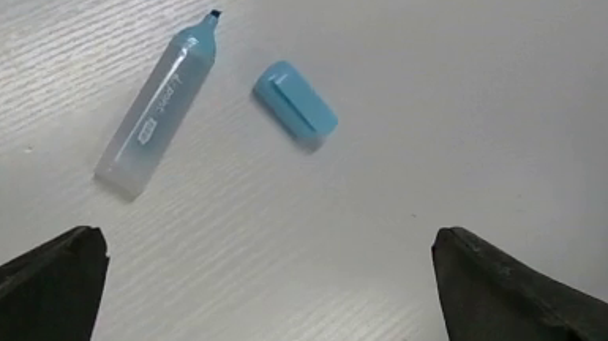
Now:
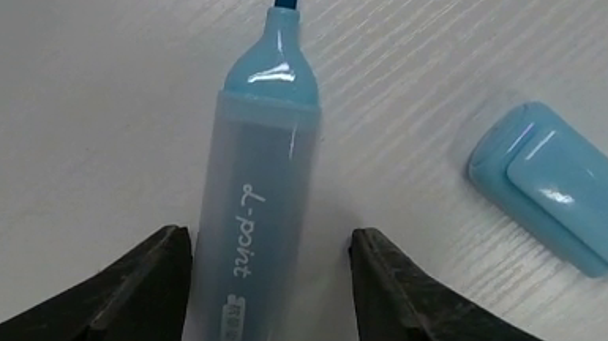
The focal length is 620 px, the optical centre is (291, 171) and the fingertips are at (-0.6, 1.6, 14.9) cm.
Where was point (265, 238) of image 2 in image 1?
[176, 98]
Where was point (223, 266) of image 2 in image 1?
[149, 105]
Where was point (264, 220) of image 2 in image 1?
[178, 91]
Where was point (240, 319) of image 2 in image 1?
[151, 130]
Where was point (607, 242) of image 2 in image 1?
[313, 118]
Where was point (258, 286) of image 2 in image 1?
[164, 116]
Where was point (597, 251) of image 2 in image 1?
[308, 121]
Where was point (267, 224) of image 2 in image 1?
[179, 93]
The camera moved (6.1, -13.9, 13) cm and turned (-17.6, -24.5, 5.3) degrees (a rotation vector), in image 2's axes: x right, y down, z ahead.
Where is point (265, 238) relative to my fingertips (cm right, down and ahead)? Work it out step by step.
Same point in image 1: (176, 98)
Lens distortion: small
Corrected for the turn = (176, 98) rotated by (17.6, 24.5, -5.3) degrees = (432, -115)
Disparity in y = -115 - 238 = -353 px
Pixels from centre = -115 - 171 = -286 px
Depth = (focal length * move down - pixels from centre * move ahead) / disparity = (620 * (-13.9) - (-286) * 13) / (-353) = (-8618 - (-3718)) / (-353) = -4900 / (-353) = 13.9 cm
Right of the camera = (x - centre x) * depth / focal length = (265 - 291) * 13.9 / 620 = -0.6 cm
Down from the camera = (y - centre y) * depth / focal length = (238 - 171) * 13.9 / 620 = 1.5 cm
From the fingertips = (right, down, depth) - fingertips = (-0.6, 1.5, 13.9) - (-0.6, 1.6, 14.9) = (0.0, -0.1, -1.0) cm
Between the fingers? yes
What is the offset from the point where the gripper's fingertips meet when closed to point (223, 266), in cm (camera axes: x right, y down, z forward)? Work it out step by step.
Same point in image 1: (149, 105)
Lens distortion: small
Corrected for the turn = (149, 105) rotated by (17.6, 24.5, -5.3) degrees = (404, -100)
Disparity in y = -100 - 266 = -366 px
Pixels from centre = -100 - 171 = -271 px
Depth = (focal length * move down - pixels from centre * move ahead) / disparity = (620 * (-13.9) - (-271) * 13) / (-366) = (-8618 - (-3523)) / (-366) = -5095 / (-366) = 13.9 cm
Right of the camera = (x - centre x) * depth / focal length = (223 - 291) * 13.9 / 620 = -1.5 cm
Down from the camera = (y - centre y) * depth / focal length = (266 - 171) * 13.9 / 620 = 2.1 cm
From the fingertips = (right, down, depth) - fingertips = (-1.5, 2.1, 13.9) - (-0.6, 1.6, 14.9) = (-0.9, 0.5, -1.0) cm
Between the fingers? yes
